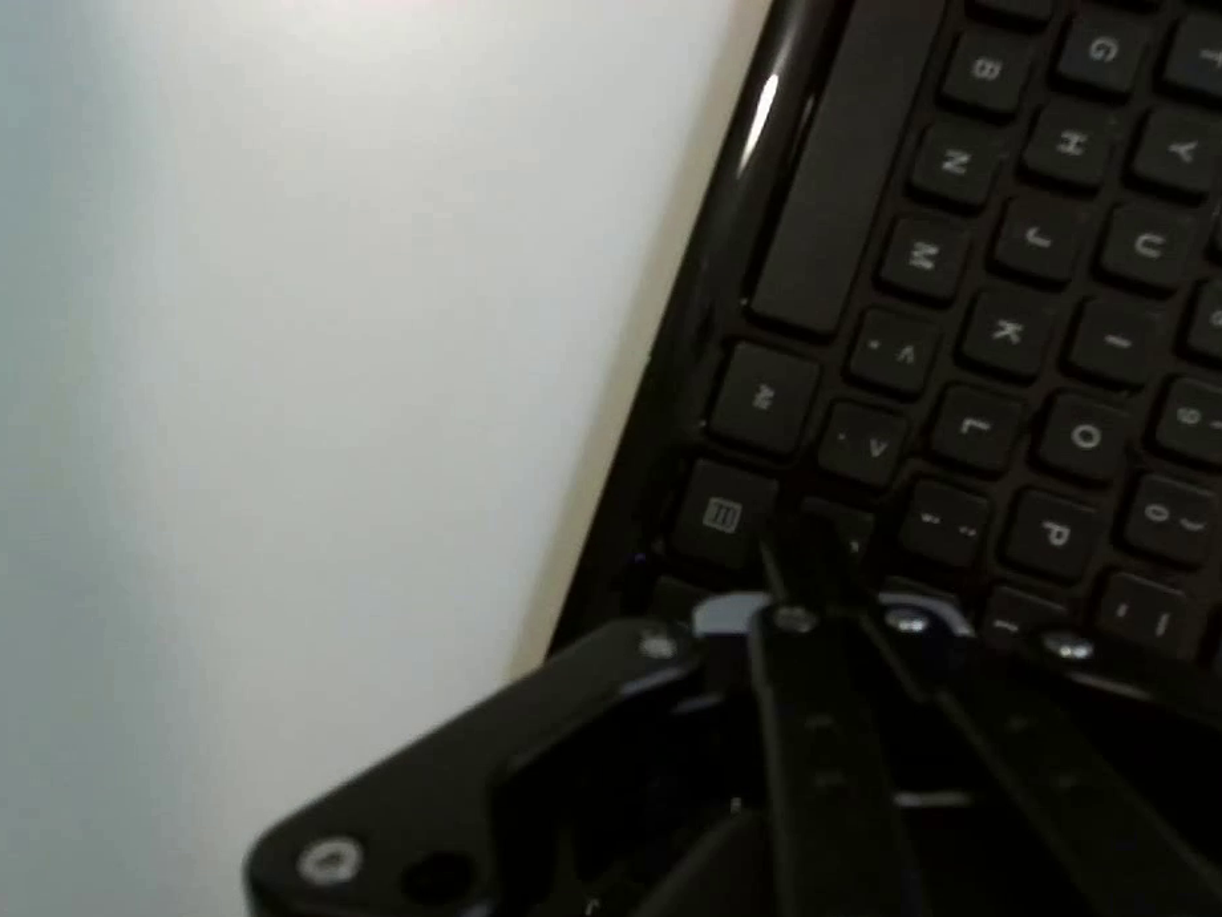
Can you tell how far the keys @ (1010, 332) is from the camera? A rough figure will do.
7 inches

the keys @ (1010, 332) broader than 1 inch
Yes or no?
no

